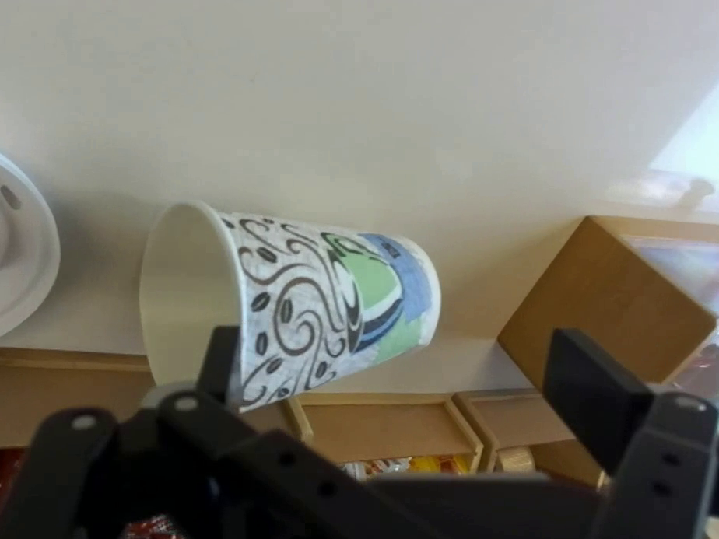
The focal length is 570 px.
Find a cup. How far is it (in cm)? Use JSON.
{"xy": [327, 299], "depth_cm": 21.1}
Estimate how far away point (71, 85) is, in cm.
18.8
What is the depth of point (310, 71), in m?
0.217
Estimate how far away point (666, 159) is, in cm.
33.9
